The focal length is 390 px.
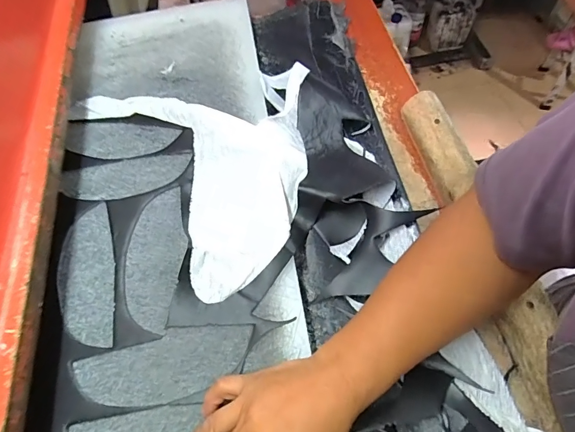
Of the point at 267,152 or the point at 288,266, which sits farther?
the point at 267,152

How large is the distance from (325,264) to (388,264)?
72mm

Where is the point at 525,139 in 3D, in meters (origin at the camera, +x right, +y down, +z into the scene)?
(0.174, -0.056, 0.286)

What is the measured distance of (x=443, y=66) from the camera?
79.25 inches

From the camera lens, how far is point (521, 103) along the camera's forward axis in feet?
5.919

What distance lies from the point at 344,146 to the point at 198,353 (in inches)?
12.16

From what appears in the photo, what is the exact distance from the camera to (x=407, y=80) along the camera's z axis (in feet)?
1.846

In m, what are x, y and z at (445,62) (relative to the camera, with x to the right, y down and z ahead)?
(0.814, -0.791, 2.014)

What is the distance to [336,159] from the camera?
509 mm

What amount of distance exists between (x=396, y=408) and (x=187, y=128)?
16.27 inches

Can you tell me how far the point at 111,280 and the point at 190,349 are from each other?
0.122 metres

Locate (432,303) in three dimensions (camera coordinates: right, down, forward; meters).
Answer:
(0.120, 0.072, 0.324)

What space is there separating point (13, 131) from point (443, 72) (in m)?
2.027

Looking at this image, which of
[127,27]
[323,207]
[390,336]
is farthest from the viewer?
[127,27]

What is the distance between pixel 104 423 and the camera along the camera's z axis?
1.169ft

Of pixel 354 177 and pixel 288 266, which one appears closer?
pixel 288 266

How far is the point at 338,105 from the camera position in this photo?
20.90 inches

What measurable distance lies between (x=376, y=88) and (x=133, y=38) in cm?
39.5

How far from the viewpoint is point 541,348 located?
0.350 metres

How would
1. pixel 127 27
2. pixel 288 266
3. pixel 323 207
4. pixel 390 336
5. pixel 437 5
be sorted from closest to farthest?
pixel 390 336, pixel 288 266, pixel 323 207, pixel 127 27, pixel 437 5

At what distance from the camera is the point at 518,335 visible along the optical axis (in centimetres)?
36.5

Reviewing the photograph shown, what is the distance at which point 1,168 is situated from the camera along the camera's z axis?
0.380 metres
